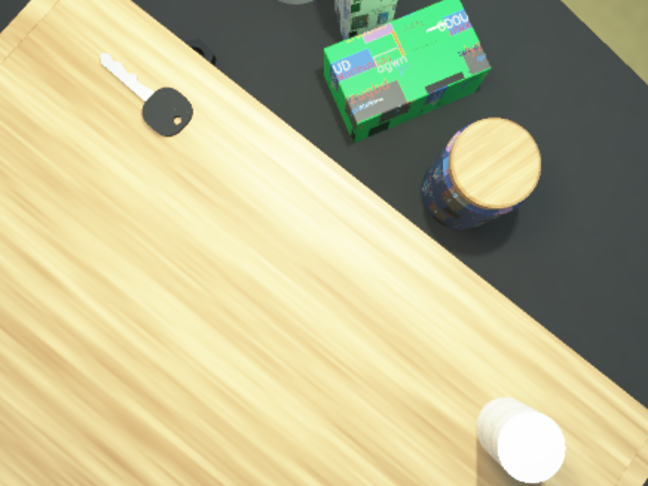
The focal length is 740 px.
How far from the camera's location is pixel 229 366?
0.341 m

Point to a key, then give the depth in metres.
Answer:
(156, 101), 0.347 metres

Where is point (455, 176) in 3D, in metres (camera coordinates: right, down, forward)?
(0.091, -0.047, 0.507)

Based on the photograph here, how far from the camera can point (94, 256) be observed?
345 millimetres

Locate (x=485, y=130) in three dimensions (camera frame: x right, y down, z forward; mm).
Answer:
(113, -79, 509)

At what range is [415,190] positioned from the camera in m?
0.655

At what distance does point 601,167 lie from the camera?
656mm

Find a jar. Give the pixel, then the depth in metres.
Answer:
(482, 174), 0.507 metres

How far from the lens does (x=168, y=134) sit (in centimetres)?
34.5

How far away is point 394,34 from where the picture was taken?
0.587m

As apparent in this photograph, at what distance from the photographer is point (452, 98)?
645 mm

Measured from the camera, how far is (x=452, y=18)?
1.928 ft
